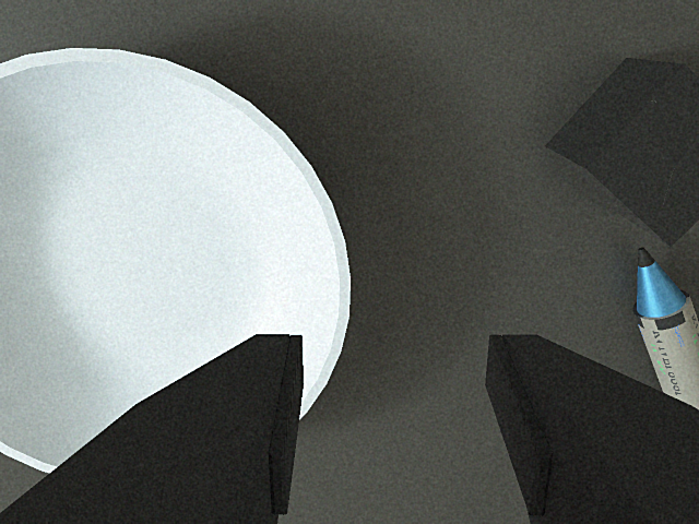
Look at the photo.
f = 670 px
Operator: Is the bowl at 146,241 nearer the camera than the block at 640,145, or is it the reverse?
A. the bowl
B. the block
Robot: B. the block
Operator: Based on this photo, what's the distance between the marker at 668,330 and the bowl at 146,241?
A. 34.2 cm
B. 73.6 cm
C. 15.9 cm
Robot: C. 15.9 cm
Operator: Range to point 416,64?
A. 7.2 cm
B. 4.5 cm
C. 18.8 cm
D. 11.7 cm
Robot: C. 18.8 cm
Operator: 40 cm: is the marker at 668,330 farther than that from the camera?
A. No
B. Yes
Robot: A. No
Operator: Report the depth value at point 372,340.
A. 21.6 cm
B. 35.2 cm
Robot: A. 21.6 cm
